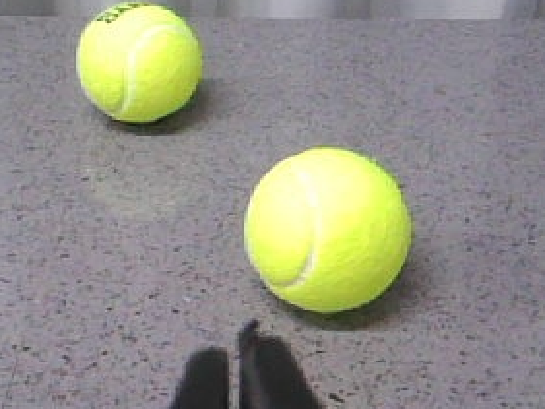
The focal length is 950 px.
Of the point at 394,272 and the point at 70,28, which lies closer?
the point at 394,272

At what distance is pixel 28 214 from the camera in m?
0.46

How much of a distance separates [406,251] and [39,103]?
0.27 m

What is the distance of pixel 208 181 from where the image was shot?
0.49 m

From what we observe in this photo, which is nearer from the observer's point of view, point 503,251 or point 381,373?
point 381,373

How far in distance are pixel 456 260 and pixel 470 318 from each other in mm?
41

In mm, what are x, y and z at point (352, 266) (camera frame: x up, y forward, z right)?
(-24, 368, 31)

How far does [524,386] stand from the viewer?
367mm

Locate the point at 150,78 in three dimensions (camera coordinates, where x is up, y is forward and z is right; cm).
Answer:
(6.7, 50.1, -6.5)

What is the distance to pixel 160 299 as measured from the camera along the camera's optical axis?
1.328ft

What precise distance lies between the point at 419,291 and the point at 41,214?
7.23 inches

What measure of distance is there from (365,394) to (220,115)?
23.6cm

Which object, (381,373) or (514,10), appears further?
(514,10)

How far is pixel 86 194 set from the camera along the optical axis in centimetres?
47.4

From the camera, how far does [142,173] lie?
1.619 feet

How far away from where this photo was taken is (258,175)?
0.49m

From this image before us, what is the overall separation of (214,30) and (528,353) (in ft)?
1.20

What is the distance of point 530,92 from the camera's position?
58.4 centimetres

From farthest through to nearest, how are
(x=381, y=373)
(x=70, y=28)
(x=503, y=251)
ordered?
(x=70, y=28)
(x=503, y=251)
(x=381, y=373)

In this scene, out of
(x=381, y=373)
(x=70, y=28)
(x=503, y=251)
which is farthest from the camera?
(x=70, y=28)

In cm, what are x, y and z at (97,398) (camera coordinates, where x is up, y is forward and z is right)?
(-7.2, 35.5, -6.5)

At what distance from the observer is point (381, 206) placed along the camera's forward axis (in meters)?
0.37

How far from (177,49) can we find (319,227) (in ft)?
0.61
